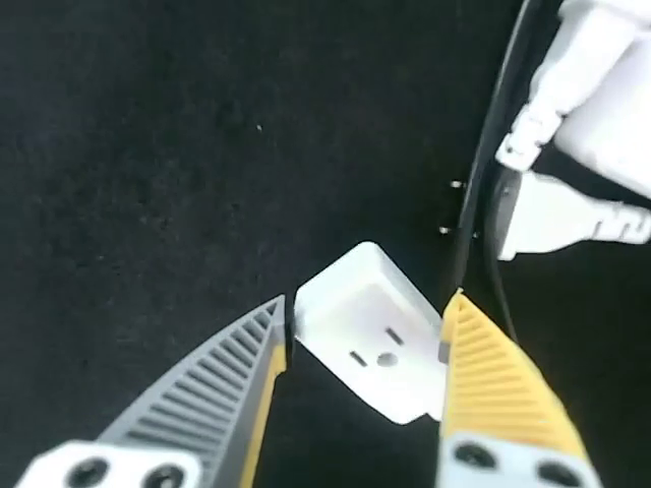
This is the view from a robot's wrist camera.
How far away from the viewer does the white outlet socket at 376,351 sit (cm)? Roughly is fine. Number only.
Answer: 12
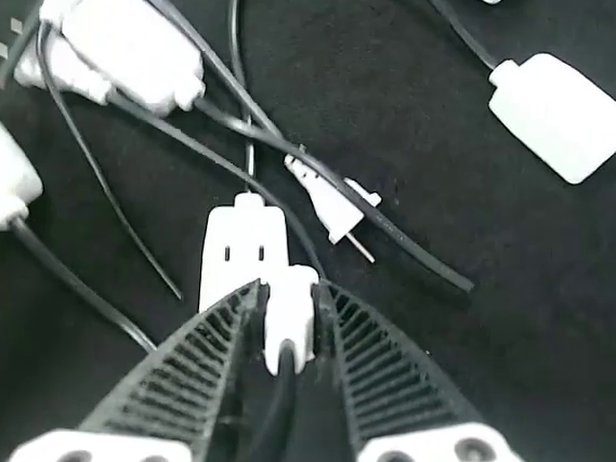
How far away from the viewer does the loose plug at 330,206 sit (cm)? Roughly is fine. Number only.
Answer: 19
